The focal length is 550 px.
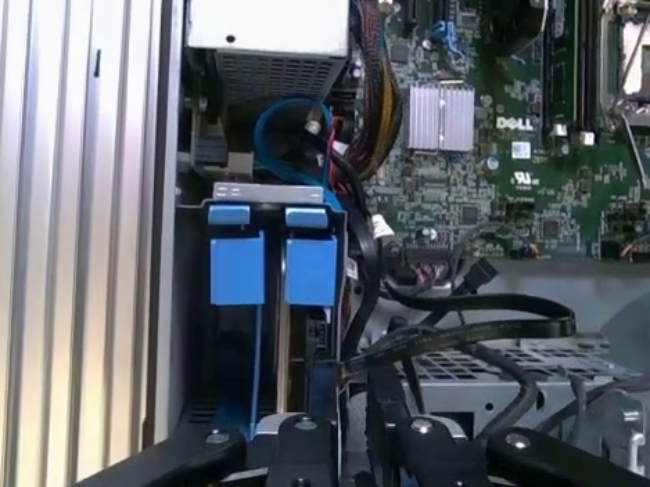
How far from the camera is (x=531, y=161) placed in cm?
37.4

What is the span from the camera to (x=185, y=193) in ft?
0.76

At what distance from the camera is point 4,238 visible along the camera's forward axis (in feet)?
1.13

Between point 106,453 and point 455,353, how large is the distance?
9.30 inches

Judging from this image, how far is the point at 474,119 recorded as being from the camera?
36.7 cm

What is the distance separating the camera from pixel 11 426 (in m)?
0.35

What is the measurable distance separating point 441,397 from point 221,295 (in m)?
0.14

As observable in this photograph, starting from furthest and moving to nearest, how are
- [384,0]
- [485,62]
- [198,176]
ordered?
[485,62]
[384,0]
[198,176]

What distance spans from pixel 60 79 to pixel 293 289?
24.5 cm

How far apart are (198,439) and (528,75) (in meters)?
0.35

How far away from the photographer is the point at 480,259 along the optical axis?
344mm

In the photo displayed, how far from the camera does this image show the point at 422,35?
1.183ft

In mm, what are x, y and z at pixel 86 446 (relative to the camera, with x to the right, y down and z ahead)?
(-156, 133, 357)

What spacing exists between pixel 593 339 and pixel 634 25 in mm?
222

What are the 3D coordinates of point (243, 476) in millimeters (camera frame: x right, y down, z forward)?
(-15, 44, 104)

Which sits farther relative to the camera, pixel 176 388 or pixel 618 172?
pixel 618 172

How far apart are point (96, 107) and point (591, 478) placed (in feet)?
1.15

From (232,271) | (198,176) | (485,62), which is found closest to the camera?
(232,271)

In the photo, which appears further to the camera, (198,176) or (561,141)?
(561,141)

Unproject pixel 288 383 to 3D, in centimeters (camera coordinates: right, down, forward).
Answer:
(-1.5, 5.7, 22.6)

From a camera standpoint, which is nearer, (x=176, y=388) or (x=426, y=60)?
(x=176, y=388)

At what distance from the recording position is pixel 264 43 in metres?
0.20

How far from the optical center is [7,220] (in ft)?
1.13
